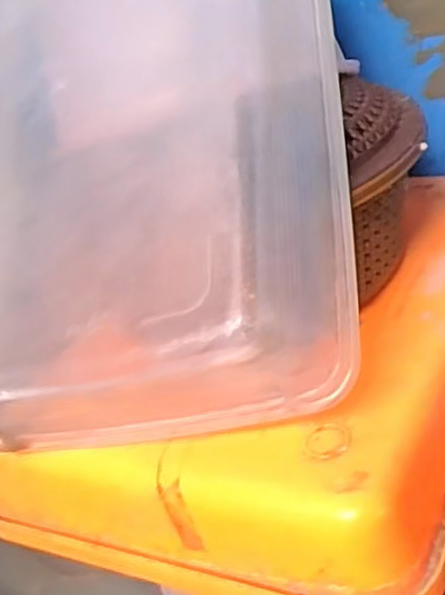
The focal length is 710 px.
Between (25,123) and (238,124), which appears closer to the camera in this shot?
(238,124)

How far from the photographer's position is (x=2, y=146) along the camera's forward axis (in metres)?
0.342

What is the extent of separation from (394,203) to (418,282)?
0.058m

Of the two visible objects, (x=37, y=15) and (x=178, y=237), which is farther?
(x=37, y=15)

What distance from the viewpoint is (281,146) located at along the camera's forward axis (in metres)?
0.289

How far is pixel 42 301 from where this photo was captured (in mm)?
301

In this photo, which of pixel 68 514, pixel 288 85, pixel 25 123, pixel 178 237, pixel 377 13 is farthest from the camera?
pixel 377 13

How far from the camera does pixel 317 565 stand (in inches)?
11.96

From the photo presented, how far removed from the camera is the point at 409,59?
1.623ft

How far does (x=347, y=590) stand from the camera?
0.985ft

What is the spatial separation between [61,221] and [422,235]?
0.245m

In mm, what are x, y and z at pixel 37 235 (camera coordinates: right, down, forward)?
(-79, -27, 318)

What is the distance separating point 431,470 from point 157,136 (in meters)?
0.191

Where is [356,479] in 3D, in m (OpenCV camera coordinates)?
(0.056, 0.075, 0.295)

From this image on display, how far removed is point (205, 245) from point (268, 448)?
0.362 feet

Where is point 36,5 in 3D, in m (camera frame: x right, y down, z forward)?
(-0.090, -0.143, 0.354)

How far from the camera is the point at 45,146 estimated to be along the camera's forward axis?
32.8 centimetres

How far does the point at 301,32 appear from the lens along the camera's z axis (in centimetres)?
33.1

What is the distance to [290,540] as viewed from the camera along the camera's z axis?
310mm

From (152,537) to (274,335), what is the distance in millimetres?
144

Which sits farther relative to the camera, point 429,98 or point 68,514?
point 429,98

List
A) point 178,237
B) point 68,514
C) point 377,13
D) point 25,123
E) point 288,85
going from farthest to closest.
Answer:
point 377,13
point 68,514
point 25,123
point 288,85
point 178,237

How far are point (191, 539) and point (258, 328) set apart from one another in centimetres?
13.4
